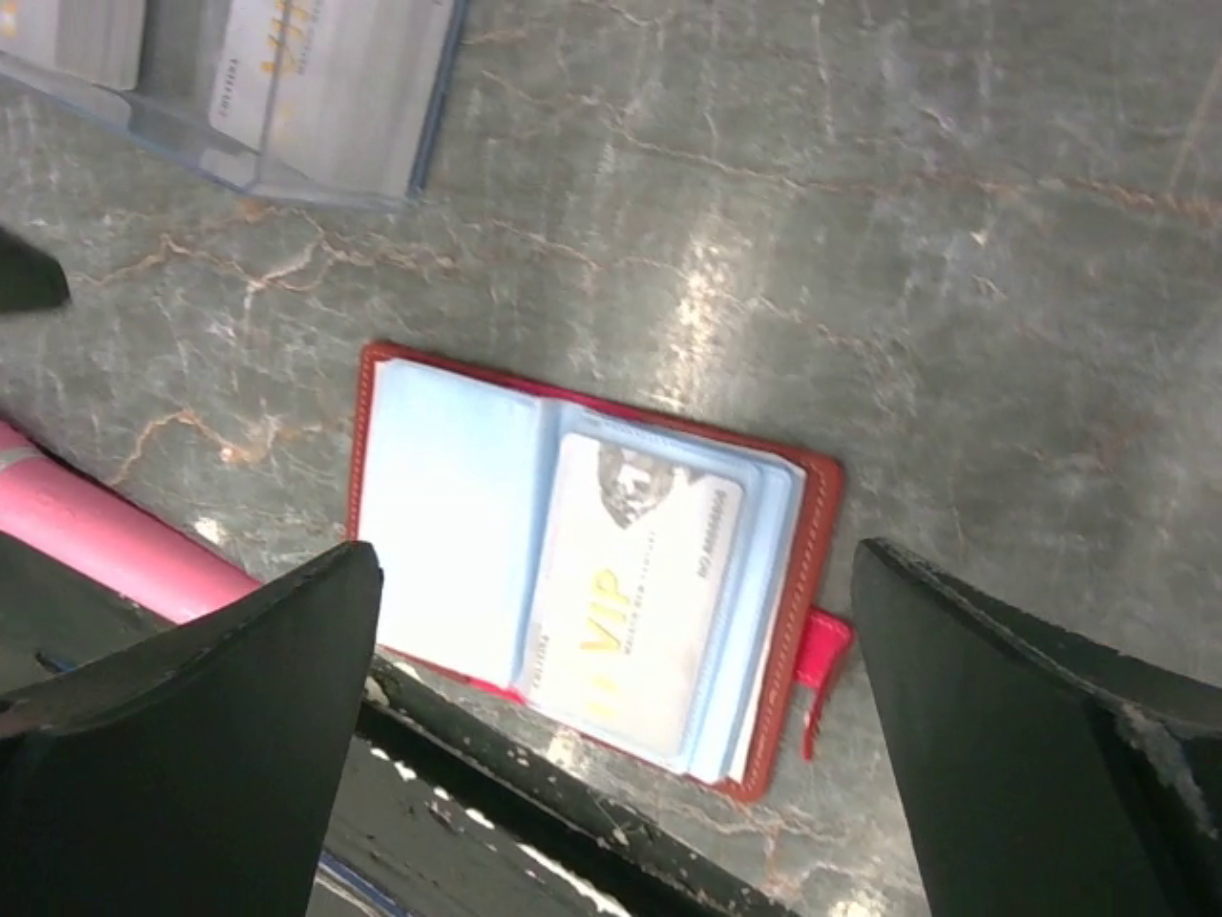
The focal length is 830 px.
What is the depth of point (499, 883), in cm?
28.8
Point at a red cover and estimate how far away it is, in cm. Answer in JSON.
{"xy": [814, 635], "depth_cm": 22.2}
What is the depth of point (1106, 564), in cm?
19.1
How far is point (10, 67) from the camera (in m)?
0.299
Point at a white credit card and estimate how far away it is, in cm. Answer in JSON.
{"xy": [640, 511], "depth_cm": 22.8}
